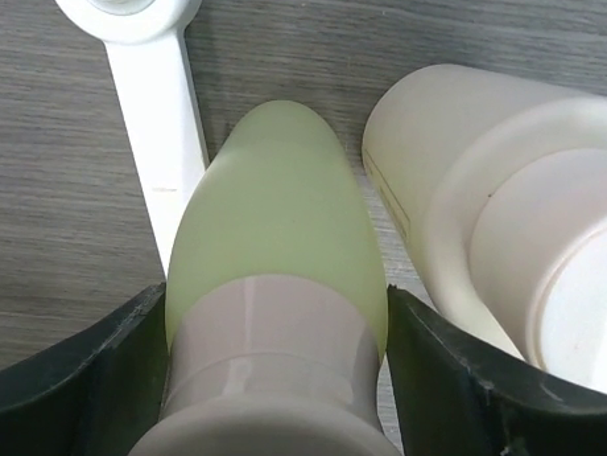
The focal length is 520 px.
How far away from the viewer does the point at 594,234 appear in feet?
0.29

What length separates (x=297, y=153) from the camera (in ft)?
0.51

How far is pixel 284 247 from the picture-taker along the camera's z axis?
0.381 feet

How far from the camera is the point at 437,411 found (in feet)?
0.32

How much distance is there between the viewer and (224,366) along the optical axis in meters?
0.09

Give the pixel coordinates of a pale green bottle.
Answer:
(273, 212)

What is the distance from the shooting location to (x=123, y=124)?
0.23 metres

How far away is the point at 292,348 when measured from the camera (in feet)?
0.30

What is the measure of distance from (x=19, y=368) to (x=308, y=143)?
10.9 centimetres

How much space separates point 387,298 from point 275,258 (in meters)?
0.04

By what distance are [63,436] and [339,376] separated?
1.79 inches

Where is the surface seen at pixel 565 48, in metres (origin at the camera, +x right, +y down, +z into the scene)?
(0.112, -0.077, 0.226)

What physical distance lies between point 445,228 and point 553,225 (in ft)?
0.10

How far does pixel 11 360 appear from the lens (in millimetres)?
278

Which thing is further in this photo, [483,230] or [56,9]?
[56,9]

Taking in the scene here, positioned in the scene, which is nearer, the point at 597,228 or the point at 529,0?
the point at 597,228

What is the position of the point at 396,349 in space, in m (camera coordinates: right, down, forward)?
(0.024, 0.031, 0.135)

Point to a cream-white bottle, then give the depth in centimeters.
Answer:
(531, 233), 10.0 centimeters
